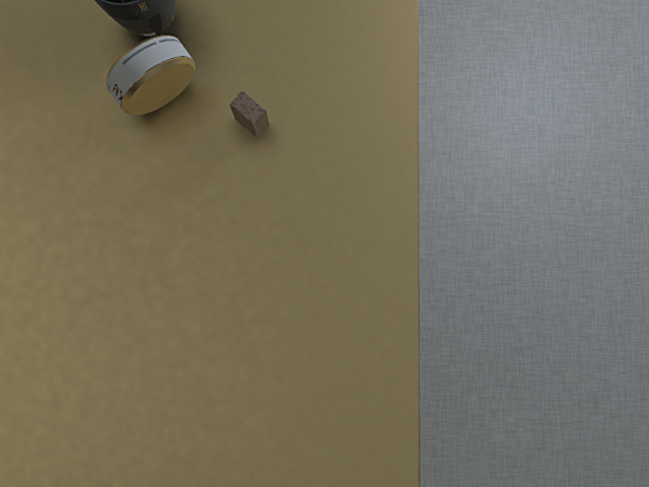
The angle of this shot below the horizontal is 83°.
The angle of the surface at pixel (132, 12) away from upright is 3°.
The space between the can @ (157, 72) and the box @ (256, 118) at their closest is 54 millimeters.
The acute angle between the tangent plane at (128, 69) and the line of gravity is 69°.
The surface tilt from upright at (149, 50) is 74°.
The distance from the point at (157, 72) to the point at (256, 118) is 101 millimeters.
